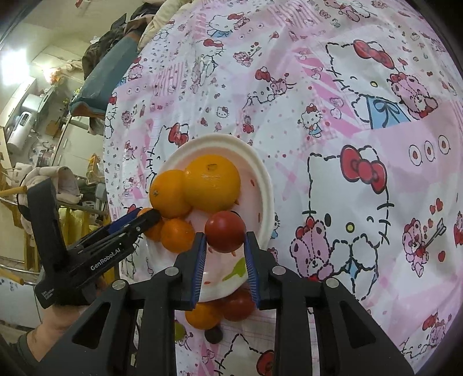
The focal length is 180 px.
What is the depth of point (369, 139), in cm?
11.0
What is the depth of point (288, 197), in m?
0.157
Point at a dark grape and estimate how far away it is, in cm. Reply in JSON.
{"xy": [213, 335], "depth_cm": 15.7}
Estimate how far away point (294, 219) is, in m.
0.149
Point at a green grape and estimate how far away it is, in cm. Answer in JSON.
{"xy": [179, 330], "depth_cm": 18.6}
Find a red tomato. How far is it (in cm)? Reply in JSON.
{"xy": [226, 231], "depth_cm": 11.7}
